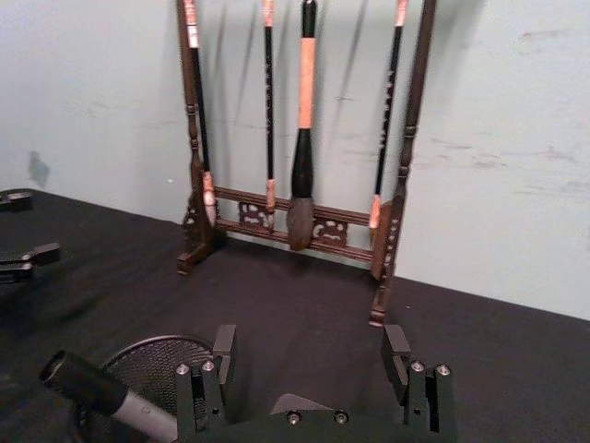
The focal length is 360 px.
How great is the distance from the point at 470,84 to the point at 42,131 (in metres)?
0.694

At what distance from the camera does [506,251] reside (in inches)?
15.88

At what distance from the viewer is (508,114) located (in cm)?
34.9

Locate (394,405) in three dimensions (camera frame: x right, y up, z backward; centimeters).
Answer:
(8.6, -15.7, -30.7)

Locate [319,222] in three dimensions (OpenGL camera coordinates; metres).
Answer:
(0.031, -0.001, -0.423)

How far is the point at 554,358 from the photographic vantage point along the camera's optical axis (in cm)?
35.1

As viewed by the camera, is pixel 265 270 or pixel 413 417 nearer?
pixel 413 417

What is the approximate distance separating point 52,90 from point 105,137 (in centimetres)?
12.3

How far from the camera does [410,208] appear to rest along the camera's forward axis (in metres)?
0.428

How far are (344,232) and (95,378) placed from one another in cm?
28.4

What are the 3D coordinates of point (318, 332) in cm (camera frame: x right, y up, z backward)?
(2.7, -11.7, -38.4)

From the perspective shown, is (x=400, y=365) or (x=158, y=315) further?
(x=158, y=315)

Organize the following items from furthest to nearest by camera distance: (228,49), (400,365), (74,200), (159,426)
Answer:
1. (74,200)
2. (228,49)
3. (159,426)
4. (400,365)

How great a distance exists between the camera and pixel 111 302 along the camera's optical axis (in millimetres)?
424

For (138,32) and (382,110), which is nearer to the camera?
(382,110)

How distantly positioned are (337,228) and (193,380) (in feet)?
0.981

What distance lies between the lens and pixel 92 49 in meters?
0.527

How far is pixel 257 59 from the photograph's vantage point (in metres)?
0.428

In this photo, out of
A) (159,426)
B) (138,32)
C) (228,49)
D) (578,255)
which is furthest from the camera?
(138,32)

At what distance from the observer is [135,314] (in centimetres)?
40.5

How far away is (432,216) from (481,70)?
0.523 feet

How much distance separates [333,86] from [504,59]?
16.7cm

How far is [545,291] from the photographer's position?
40.3 centimetres
